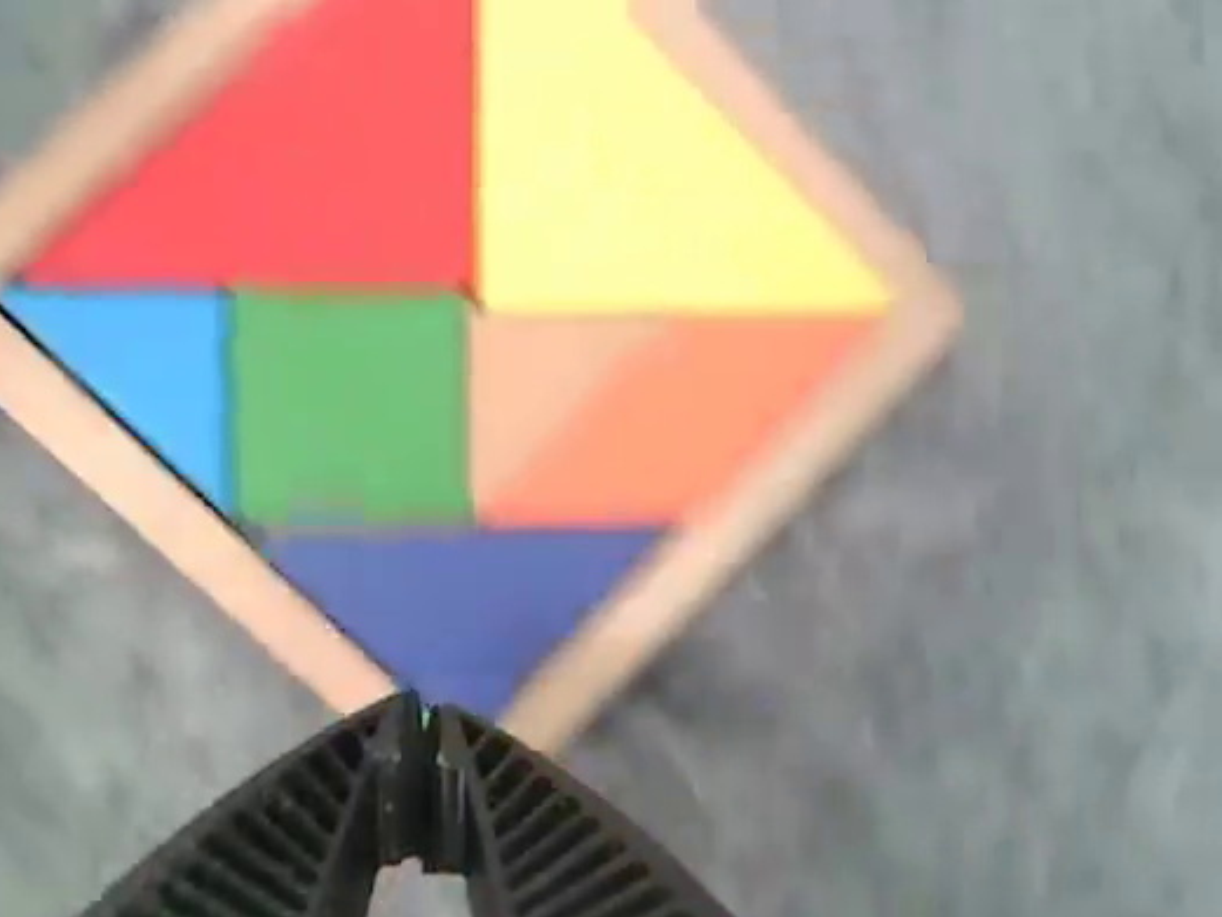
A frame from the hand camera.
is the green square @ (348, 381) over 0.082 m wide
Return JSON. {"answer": false}
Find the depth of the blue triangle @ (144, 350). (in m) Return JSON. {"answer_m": 0.155}
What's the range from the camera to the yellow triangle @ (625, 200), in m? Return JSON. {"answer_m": 0.163}
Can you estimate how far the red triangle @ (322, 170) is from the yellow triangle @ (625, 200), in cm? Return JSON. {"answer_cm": 4.6}
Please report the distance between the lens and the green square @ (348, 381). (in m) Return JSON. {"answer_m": 0.160}
